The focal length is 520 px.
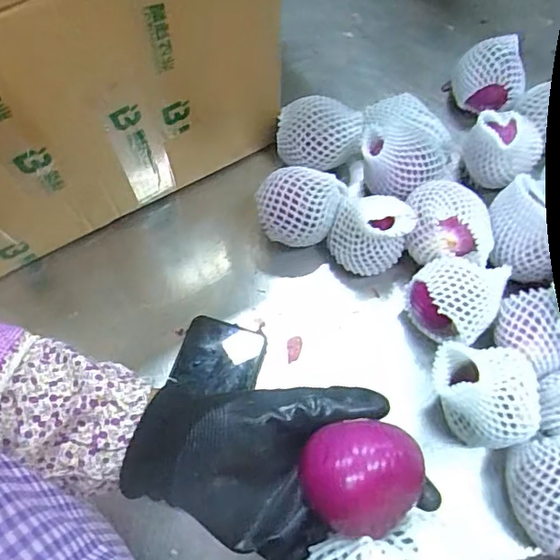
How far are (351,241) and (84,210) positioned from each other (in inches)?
10.69

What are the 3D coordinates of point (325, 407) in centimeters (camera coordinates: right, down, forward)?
(2.7, 7.4, 30.1)

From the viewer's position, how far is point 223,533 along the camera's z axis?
30.1cm

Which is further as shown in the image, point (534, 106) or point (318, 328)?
point (534, 106)

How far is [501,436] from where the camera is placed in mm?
427

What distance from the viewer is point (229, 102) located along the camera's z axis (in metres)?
0.549

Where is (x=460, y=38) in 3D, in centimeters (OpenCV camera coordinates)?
(23.3, -31.1, 67.0)

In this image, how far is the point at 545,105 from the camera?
0.574m

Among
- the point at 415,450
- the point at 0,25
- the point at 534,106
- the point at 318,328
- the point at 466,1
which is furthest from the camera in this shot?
the point at 466,1

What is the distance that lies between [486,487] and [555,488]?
72mm

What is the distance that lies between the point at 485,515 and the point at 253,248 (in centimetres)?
33.4

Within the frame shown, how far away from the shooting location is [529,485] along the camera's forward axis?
41.4 cm

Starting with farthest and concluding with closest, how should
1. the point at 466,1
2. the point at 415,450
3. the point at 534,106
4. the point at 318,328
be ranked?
the point at 466,1, the point at 534,106, the point at 318,328, the point at 415,450

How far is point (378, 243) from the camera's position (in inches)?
19.82

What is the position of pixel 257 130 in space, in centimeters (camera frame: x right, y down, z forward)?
(-2.5, -16.8, 58.4)

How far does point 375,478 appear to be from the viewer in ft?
0.876

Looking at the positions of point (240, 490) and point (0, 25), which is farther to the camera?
point (0, 25)

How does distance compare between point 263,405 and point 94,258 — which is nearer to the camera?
point 263,405

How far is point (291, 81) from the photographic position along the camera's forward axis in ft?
2.196

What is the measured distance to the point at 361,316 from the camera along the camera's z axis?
528 millimetres

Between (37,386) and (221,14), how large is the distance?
339 mm

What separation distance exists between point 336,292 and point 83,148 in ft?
0.912

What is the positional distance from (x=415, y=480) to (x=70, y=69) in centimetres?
36.4
